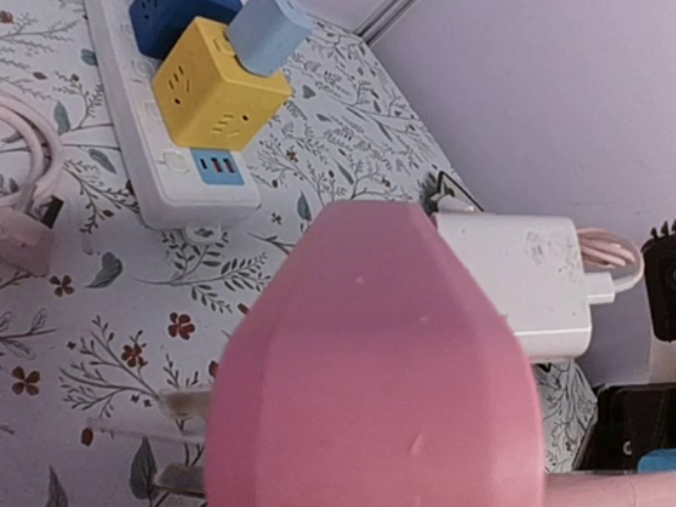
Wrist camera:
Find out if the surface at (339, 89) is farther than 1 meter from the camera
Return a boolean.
false

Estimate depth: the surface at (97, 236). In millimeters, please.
248

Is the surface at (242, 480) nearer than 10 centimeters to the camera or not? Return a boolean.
true

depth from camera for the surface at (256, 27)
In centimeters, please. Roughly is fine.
26

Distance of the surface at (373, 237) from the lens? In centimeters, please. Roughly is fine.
9

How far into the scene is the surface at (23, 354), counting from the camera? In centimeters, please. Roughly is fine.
19

